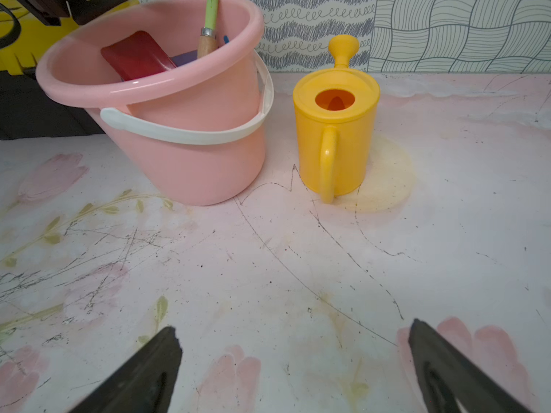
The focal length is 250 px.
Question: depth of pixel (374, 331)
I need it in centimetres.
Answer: 23.2

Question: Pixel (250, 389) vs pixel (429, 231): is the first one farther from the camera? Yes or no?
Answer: no

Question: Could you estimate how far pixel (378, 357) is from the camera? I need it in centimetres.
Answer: 22.0

